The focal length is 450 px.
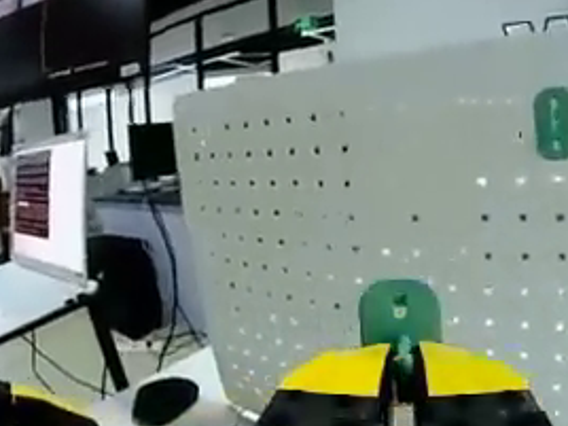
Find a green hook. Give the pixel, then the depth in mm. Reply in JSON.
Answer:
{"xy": [399, 312], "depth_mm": 136}

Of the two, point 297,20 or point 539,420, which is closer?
point 539,420

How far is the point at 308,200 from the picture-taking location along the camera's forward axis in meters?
0.364

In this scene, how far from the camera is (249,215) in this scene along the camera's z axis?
1.364 feet

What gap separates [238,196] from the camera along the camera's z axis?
16.54 inches

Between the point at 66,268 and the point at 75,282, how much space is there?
3.6cm

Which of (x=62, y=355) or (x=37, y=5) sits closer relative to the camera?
(x=37, y=5)

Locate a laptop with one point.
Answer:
(15, 268)

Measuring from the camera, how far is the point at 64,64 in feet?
1.941

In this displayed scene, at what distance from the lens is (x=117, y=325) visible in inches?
101.81

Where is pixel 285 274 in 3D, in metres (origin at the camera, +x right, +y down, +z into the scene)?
(0.000, 0.055, 0.401)

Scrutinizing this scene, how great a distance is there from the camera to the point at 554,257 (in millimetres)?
245

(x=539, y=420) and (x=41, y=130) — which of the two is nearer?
(x=539, y=420)

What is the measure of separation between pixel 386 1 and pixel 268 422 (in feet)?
9.828

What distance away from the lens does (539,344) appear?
0.867 ft

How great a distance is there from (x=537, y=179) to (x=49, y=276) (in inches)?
30.86

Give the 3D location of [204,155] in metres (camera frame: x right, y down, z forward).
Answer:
(-0.080, -0.054, 0.442)

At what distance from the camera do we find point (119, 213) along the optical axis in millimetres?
2905

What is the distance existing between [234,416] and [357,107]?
402mm
